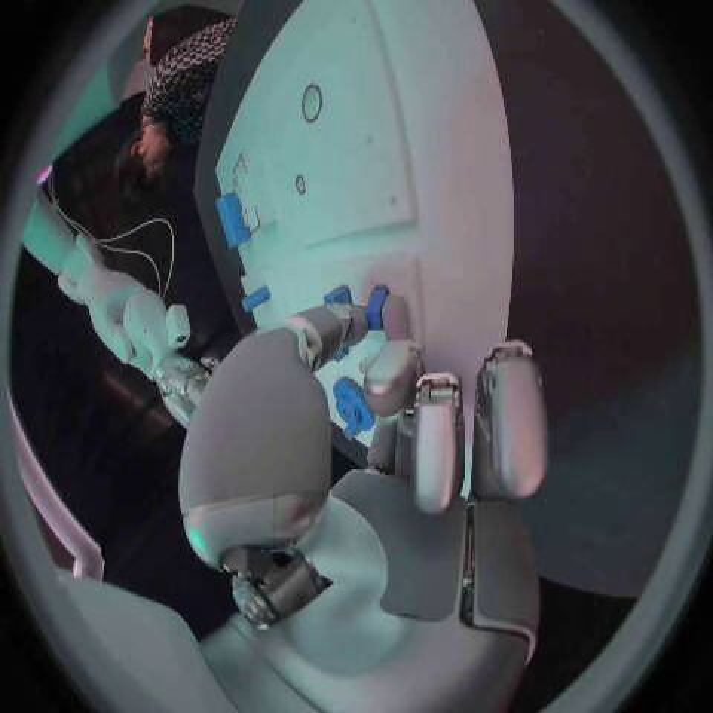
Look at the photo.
(1) how far is it pixel <219, 178> to pixel <253, 170>
Report lengths in millimeters. Use a full sentence.
Solution: Measured in 3D, the distance from pixel <219, 178> to pixel <253, 170> is 194 millimetres.
(2) is pixel <419, 245> behind pixel <253, 170> depth-wise
Reply YES or NO.
Solution: NO.
(3) Of pixel <309, 176> and pixel <219, 178>, which lies nearer to the camera? Use a full sentence.
Solution: Comparing pixel <309, 176> and pixel <219, 178>, the smaller distance from the camera belongs to pixel <309, 176>.
(4) Any idea how far pixel <468, 248> is from pixel <419, 245> (millimeters)? Use a full sentence.
Solution: Pixel <468, 248> and pixel <419, 245> sit about 28 millimetres from each other.
(5) Of pixel <410, 280> and pixel <352, 262>, which lies nearer to the camera? Use a full sentence.
Solution: Comparing pixel <410, 280> and pixel <352, 262>, the smaller distance from the camera belongs to pixel <410, 280>.
(6) Tell me how far into the scene pixel <468, 248> sits, measured from the camera. Report lengths in millimeters. Use a full sentence.
Solution: The camera depth at pixel <468, 248> is 89 millimetres.
